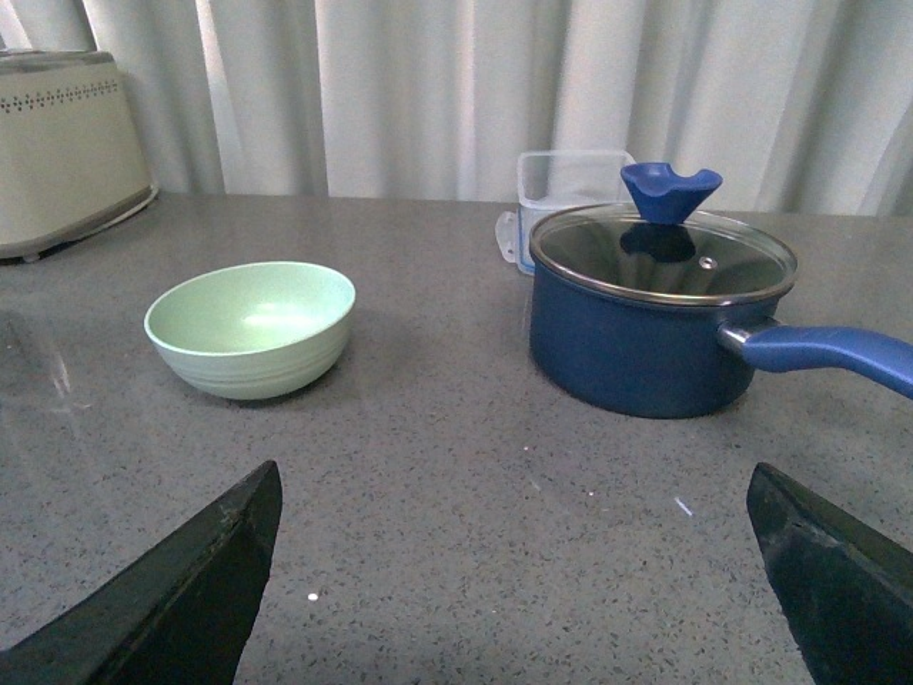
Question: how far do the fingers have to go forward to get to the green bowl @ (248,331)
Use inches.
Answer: 12.2 inches in the pointing direction.

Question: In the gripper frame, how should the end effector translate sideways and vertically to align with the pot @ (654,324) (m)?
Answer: To center the pot @ (654,324) on the tool axis, the gripper moves 0.105 meters to the right and 0.082 meters down.

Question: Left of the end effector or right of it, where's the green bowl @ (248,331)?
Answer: I'm going with left.

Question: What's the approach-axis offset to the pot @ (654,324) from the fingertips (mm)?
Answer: I'd say 216 millimeters.

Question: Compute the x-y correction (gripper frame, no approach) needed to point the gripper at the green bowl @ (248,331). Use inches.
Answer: Move the gripper 6.7 inches to the left and 5.5 inches down.

